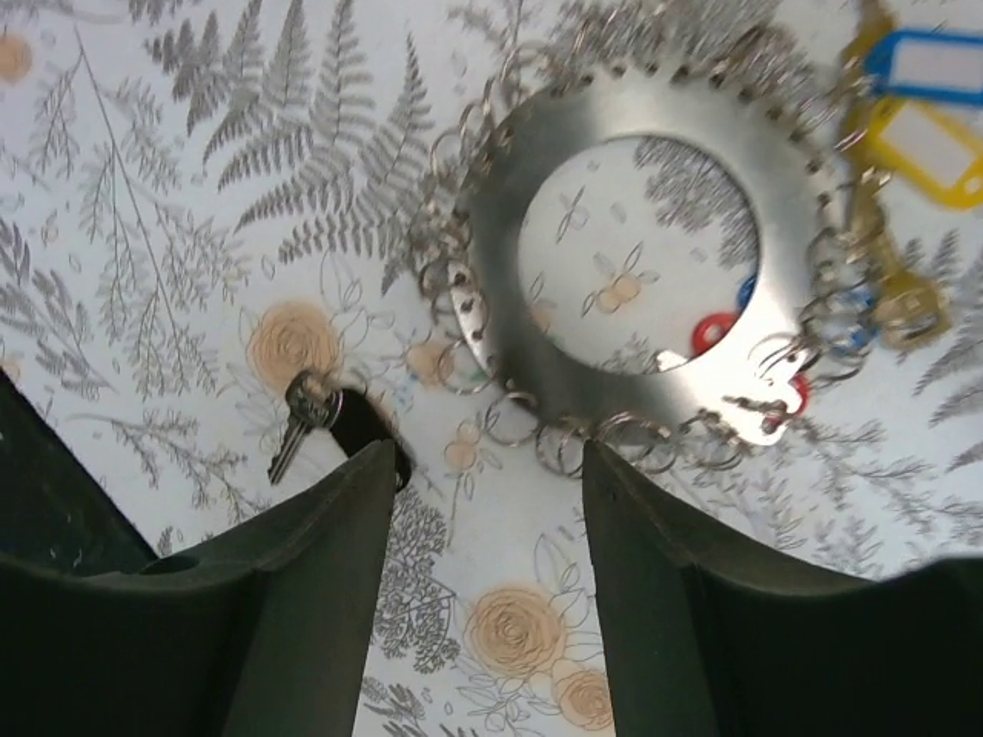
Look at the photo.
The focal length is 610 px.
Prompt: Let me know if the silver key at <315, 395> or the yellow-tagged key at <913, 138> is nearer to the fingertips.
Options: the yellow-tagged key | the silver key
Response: the silver key

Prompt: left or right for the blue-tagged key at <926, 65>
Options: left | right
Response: right

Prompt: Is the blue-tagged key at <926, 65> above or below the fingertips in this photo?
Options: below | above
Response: above

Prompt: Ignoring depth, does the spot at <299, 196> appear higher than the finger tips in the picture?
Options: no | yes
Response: yes

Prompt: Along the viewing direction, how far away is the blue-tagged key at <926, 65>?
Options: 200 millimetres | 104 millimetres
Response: 200 millimetres

